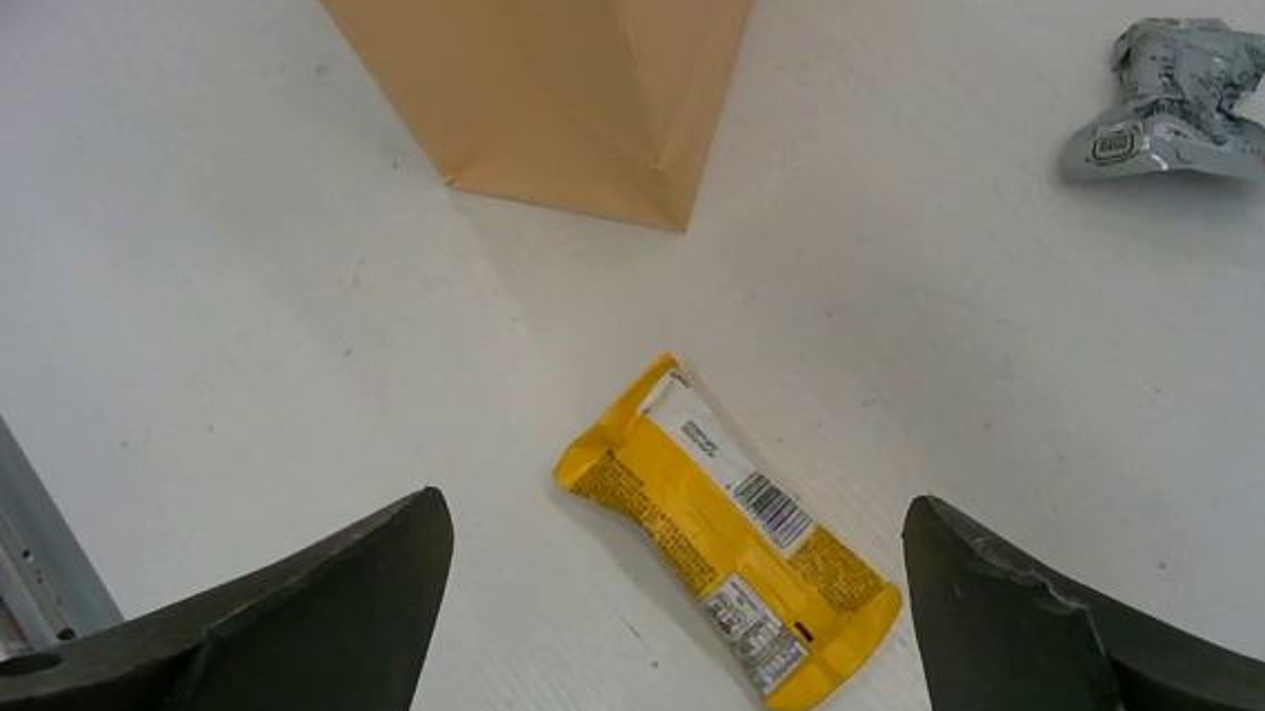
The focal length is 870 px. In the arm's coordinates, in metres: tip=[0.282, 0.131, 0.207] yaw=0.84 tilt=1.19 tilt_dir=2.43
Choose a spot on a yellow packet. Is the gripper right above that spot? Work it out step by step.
Yellow packet: pixel (803, 612)
Where the gripper would land: (717, 607)
Offset right in the image ≈ 0.030 m
Offset up in the image ≈ -0.001 m
Image right, in the arm's axes = (cos(yaw), sin(yaw)) = (cos(0.84), sin(0.84)) = (0.667, 0.745)
Image up, in the arm's axes = (-sin(yaw), cos(yaw)) = (-0.745, 0.667)
Move = offset right × image right + offset up × image up = 0.030 × (0.667, 0.745) + (-0.001) × (-0.745, 0.667) = (0.021, 0.022) m
New position = tip + move = (0.282, 0.131) + (0.021, 0.022) = (0.303, 0.153) m
Distance to move = √(0.021² + 0.022²) = 0.030 m
Lined up (within 0.02 m)? 0.030 ≥ 0.02, so no
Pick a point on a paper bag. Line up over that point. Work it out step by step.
Paper bag: pixel (545, 23)
Where the gripper would land: (717, 607)
Offset right in the image ≈ -0.049 m
Offset up in the image ≈ 0.164 m
Image right, in the arm's axes = (cos(yaw), sin(yaw)) = (cos(0.84), sin(0.84)) = (0.667, 0.745)
Image up, in the arm's axes = (-sin(yaw), cos(yaw)) = (-0.745, 0.667)
Move = offset right × image right + offset up × image up = -0.049 × (0.667, 0.745) + 0.164 × (-0.745, 0.667) = (-0.155, 0.073) m
New position = tip + move = (0.282, 0.131) + (-0.155, 0.073) = (0.127, 0.204) m
Distance to move = √((-0.155)² + 0.073²) = 0.171 m
Lined up before the move (within 0.02 m)? 0.171 ≥ 0.02, so no
